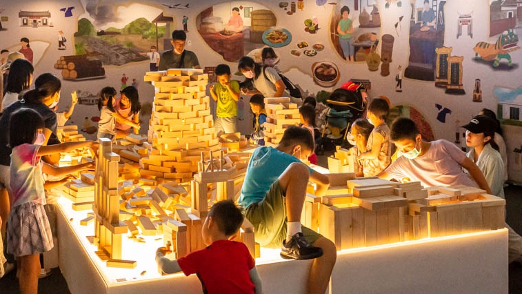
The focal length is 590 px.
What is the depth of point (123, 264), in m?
3.580
